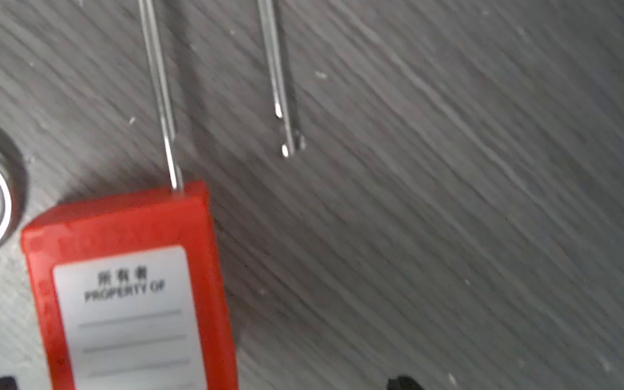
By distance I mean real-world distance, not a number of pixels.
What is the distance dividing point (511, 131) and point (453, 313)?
0.144 feet

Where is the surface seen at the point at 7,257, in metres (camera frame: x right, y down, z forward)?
(-0.075, 0.015, 0.104)

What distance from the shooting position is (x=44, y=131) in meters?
0.098

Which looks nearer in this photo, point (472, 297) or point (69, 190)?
point (69, 190)

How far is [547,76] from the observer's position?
0.394ft

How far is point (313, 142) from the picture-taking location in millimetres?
113

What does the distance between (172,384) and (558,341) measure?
96 millimetres

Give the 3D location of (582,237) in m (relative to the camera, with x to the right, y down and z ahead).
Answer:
(0.063, 0.008, 0.131)

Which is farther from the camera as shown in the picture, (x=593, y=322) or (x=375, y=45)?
(x=593, y=322)

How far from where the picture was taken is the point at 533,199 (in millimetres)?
127

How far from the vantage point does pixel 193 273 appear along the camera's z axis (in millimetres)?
94

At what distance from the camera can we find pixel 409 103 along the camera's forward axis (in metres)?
0.115

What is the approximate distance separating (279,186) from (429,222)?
0.037m

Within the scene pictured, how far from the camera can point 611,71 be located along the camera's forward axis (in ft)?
0.403

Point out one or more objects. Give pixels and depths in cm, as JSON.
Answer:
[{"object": "red plastic padlock", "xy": [140, 319], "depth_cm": 9.3}]

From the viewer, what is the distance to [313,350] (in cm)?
12.5

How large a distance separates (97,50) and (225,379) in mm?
73
